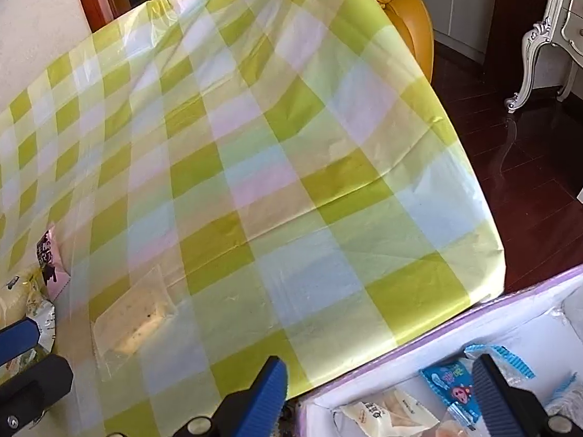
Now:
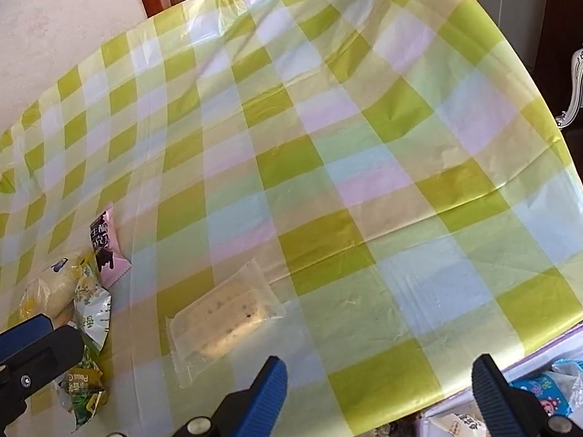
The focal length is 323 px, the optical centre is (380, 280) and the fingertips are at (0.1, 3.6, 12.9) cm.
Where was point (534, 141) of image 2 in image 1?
[415, 124]
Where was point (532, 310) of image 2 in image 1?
[406, 297]
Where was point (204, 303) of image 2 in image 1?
[117, 307]
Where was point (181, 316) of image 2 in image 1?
[101, 319]
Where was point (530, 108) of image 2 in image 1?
[410, 91]
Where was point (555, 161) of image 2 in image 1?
[436, 142]
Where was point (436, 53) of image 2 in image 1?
[327, 48]
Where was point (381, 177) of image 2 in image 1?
[271, 177]
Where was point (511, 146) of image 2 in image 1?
[393, 131]
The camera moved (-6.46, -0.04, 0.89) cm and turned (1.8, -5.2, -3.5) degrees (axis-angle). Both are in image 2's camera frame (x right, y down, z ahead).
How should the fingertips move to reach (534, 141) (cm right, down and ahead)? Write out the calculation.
In image 1: (415, 124)
Lens distortion: too large to triangulate
Depth by eye ≈ 20.7 cm
Right of the camera ≈ 11.6 cm
Down from the camera ≈ -10.4 cm
From the fingertips = (right, down, depth) − fingertips = (11.6, -10.4, 20.7) − (0.1, 3.6, 12.9) = (11.5, -14.0, 7.8) cm
Is that point where the fingertips would close? no
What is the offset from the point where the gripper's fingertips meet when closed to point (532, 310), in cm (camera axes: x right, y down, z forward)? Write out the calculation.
In image 1: (406, 297)
Lens distortion: too large to triangulate
Depth by eye ≈ 19.0 cm
Right of the camera ≈ 9.8 cm
Down from the camera ≈ 2.0 cm
From the fingertips = (right, down, depth) − fingertips = (9.8, 2.0, 19.0) − (0.1, 3.6, 12.9) = (9.7, -1.6, 6.1) cm
Is that point where the fingertips would close? no
